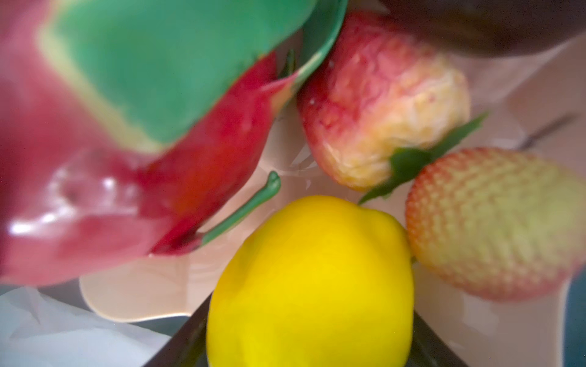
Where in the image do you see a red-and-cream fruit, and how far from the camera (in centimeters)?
(380,104), 5.7 centimeters

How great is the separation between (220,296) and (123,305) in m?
0.08

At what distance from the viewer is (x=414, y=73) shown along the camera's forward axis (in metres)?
0.05

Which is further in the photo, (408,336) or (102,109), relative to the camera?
(408,336)

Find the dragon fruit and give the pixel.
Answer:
(80,207)

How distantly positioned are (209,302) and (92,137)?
0.217ft

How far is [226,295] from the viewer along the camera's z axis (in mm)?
69

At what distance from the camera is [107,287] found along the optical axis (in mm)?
109

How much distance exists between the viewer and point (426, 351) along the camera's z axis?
6.3 cm

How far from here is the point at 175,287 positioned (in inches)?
4.65

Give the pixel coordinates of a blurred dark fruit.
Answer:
(475, 25)

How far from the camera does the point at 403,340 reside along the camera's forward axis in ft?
0.21

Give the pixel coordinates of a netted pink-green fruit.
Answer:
(495, 222)

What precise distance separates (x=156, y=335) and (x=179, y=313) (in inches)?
5.01

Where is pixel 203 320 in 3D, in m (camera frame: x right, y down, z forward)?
(-0.035, 0.048, 0.074)

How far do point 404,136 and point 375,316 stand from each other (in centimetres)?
5.2

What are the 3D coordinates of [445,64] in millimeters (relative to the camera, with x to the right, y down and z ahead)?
(38, -27, 53)

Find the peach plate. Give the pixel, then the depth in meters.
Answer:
[142, 286], 0.113 meters

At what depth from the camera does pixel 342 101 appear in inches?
2.51

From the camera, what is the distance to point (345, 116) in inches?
2.50

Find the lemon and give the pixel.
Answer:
(310, 269)
